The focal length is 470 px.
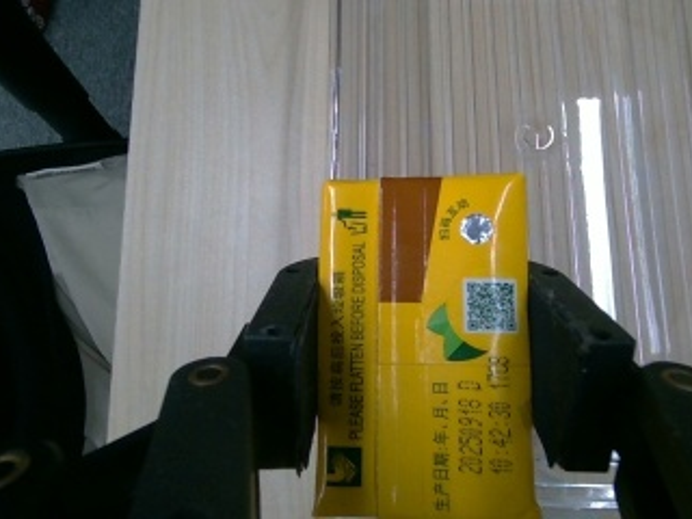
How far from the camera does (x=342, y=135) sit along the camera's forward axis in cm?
21.8

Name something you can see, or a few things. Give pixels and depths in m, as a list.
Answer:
- yellow drink carton [420, 349]: 0.072 m

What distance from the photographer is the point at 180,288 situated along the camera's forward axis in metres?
0.213

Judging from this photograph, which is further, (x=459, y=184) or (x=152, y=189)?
(x=152, y=189)

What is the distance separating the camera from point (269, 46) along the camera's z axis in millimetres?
232

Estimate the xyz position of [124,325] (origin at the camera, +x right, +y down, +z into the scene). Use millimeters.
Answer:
(-98, 29, 213)

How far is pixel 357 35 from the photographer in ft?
0.745

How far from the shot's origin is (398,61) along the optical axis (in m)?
0.222

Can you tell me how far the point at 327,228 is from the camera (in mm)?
78

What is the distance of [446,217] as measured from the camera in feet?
0.246

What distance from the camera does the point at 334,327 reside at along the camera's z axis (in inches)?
2.94

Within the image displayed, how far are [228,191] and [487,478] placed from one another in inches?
7.08

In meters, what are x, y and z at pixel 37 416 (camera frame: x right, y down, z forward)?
(-0.181, 0.092, 0.285)

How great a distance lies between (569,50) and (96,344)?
0.328 metres

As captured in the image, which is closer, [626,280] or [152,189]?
[626,280]

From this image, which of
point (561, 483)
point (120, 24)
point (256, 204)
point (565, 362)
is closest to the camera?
point (565, 362)

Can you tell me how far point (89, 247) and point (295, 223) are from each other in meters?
0.179

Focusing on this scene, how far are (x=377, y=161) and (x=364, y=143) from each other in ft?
0.035
